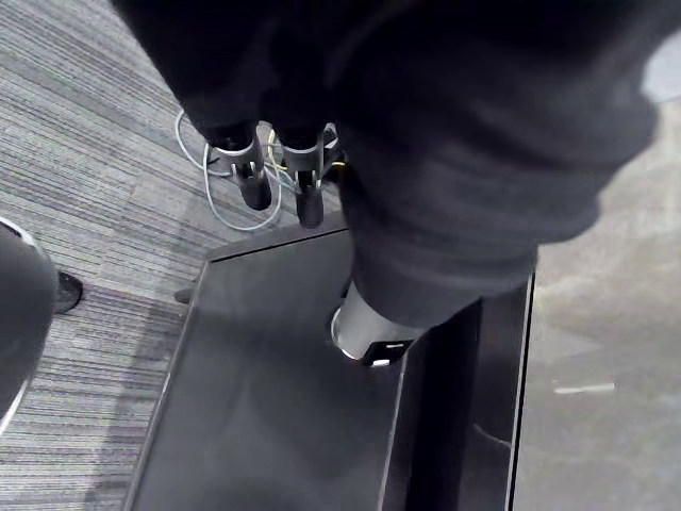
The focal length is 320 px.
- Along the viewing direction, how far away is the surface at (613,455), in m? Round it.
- 0.07 m.
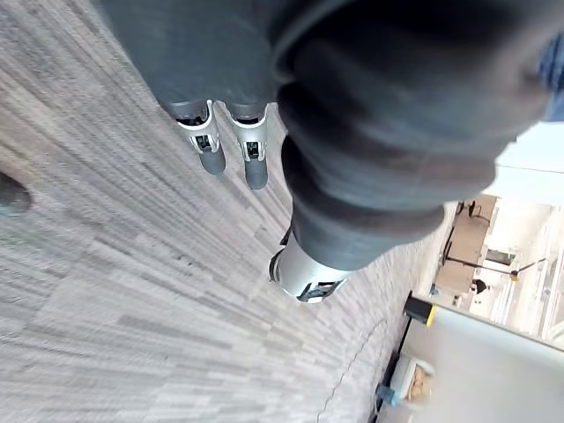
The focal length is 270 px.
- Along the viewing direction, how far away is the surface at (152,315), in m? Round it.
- 0.71 m.
